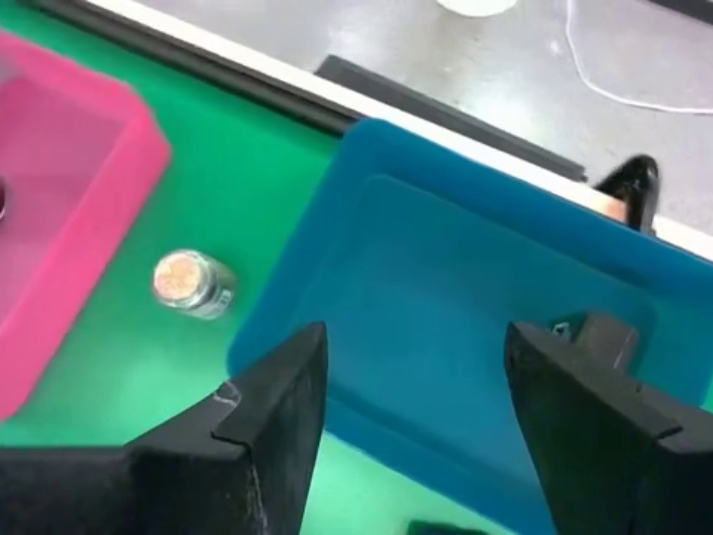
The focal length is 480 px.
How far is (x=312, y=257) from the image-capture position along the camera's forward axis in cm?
34.3

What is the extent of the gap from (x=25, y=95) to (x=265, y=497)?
468 mm

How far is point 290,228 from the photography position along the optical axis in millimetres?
371

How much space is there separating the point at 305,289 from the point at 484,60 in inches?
48.45

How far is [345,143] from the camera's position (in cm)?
30.7

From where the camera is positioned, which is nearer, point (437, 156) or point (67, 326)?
point (437, 156)

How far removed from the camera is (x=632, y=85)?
129.6 cm

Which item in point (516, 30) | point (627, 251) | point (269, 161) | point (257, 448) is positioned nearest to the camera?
point (257, 448)

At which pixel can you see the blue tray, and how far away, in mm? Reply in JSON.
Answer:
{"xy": [430, 297], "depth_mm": 350}

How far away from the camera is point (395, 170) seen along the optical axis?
0.355 meters

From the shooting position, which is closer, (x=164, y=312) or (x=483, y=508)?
(x=483, y=508)

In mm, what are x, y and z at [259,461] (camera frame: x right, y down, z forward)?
(-12, 25, 62)

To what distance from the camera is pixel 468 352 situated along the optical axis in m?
0.339

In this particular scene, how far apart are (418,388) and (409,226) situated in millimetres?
118

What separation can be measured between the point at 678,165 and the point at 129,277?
1371 mm

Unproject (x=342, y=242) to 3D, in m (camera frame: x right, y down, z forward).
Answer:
(-0.010, -0.018, 0.363)

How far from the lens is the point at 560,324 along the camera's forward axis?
304mm

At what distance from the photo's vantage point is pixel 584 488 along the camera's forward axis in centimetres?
7.3
